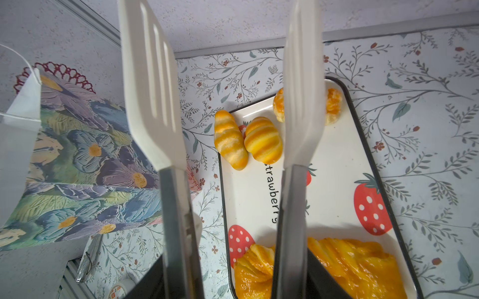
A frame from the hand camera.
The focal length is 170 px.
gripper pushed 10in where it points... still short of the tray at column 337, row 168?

no

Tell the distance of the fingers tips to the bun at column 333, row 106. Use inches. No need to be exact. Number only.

10

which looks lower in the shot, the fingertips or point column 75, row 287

point column 75, row 287

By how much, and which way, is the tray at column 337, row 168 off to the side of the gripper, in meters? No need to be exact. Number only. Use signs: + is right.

0.17

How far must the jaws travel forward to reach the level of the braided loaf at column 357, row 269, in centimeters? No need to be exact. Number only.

6

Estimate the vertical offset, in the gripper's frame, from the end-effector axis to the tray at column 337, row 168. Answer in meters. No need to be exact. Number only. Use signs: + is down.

0.07

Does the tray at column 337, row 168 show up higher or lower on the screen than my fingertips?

higher

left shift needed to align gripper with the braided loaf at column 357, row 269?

no

